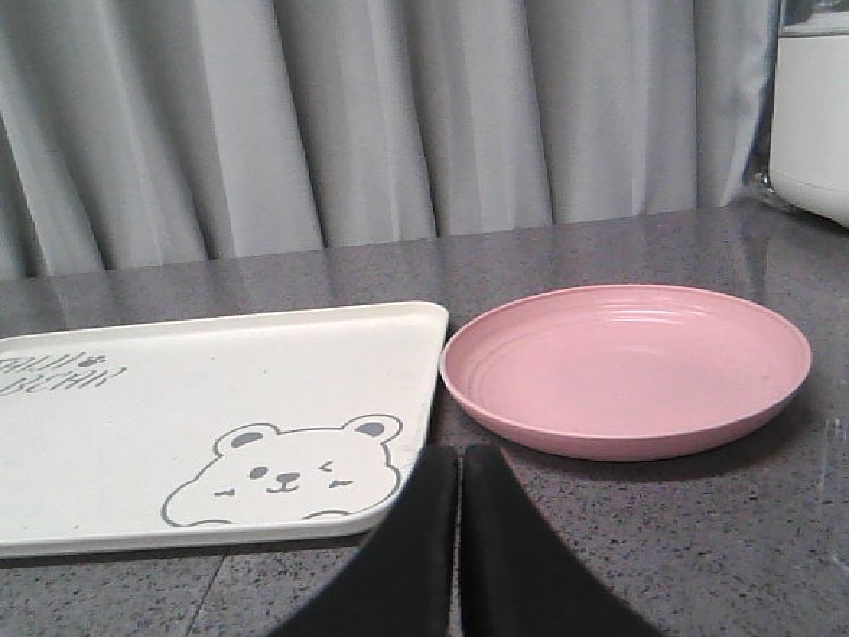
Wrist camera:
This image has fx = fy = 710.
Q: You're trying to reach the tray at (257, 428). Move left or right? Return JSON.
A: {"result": "left"}
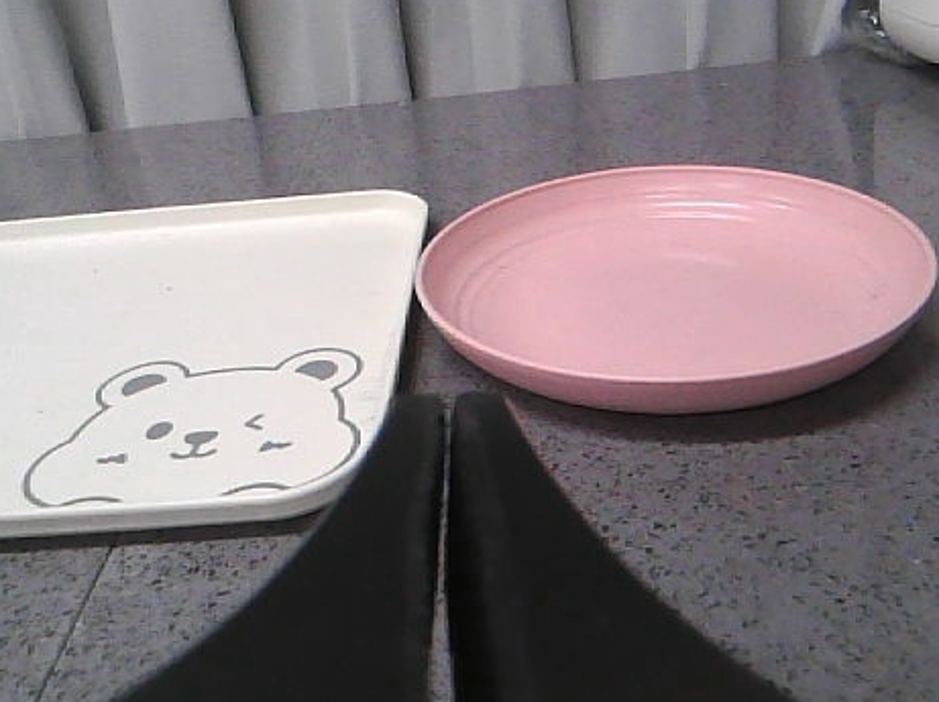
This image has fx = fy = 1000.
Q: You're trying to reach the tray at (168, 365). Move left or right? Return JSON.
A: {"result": "left"}
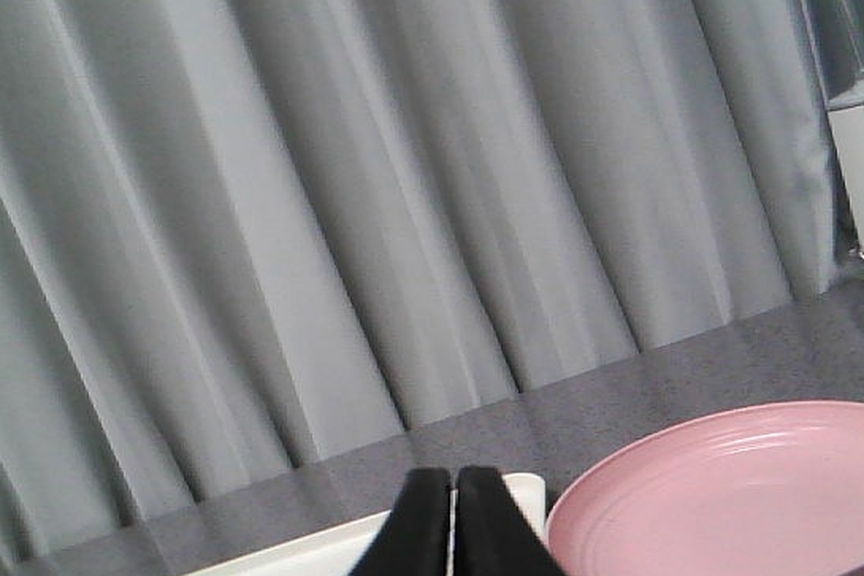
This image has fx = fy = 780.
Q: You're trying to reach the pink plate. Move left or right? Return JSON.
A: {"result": "right"}
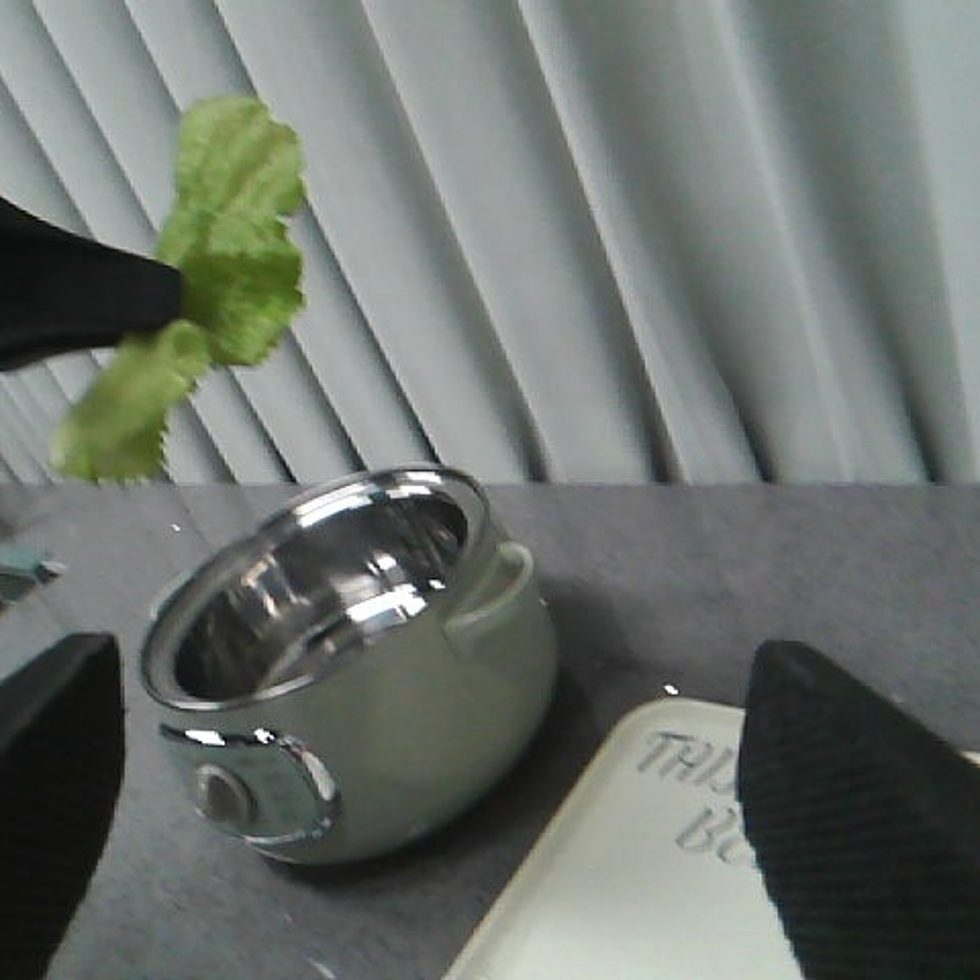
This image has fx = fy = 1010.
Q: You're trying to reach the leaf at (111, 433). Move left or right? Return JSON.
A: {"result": "left"}
